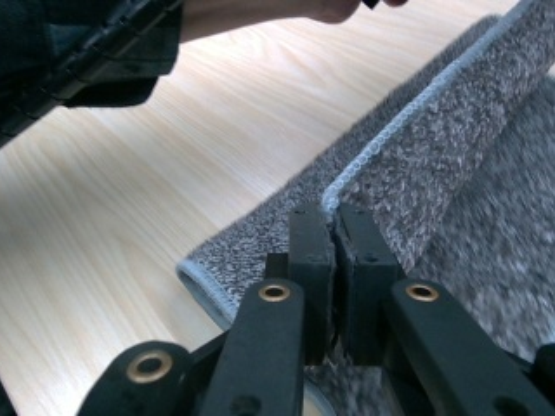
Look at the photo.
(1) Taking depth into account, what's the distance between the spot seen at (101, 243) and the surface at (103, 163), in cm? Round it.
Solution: ~6 centimeters
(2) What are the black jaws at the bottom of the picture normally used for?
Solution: Gripping and holding objects
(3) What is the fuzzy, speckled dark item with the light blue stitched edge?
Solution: It looks like a small mat or a thick cloth.
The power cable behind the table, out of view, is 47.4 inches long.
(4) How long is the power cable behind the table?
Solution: The power cable is 47.4 inches long.
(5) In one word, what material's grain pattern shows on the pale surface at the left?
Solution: Wood
